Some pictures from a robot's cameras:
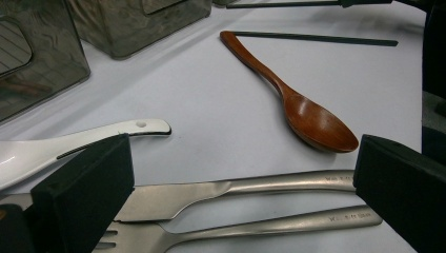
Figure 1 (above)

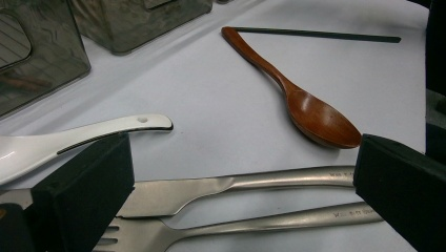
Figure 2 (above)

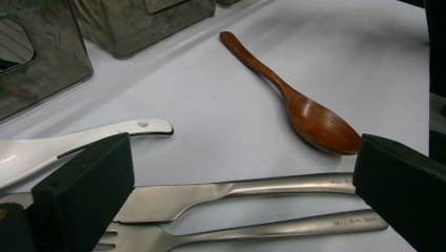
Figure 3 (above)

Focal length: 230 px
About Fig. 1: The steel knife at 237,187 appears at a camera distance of 14.0 cm.
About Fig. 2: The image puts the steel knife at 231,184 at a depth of 13.8 cm.
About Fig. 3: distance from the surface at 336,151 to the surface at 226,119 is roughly 8.2 cm
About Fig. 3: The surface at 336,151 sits 15.9 cm from the camera.
